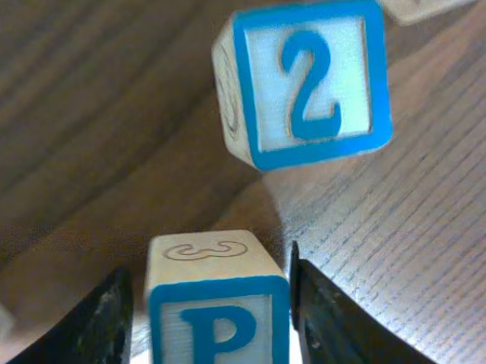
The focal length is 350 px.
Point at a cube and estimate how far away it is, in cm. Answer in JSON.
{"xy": [215, 284], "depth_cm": 7.3}
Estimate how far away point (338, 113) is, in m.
0.068
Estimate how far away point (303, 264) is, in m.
0.090
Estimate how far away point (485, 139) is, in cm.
10.6
